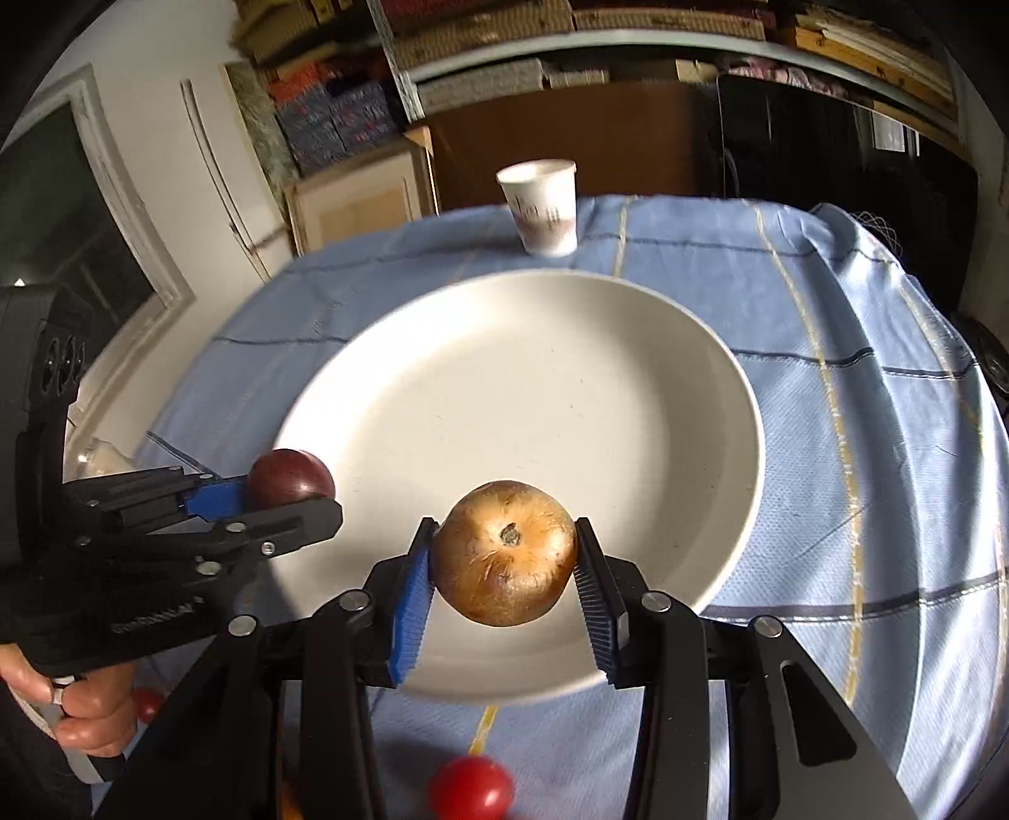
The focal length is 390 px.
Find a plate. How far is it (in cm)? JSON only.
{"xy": [535, 391], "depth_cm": 22.6}
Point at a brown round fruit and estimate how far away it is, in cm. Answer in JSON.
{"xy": [504, 552], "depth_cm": 9.9}
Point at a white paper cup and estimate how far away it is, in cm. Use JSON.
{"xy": [542, 205], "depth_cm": 30.1}
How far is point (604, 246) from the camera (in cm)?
33.3
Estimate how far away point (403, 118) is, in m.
0.963
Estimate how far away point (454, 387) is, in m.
0.243
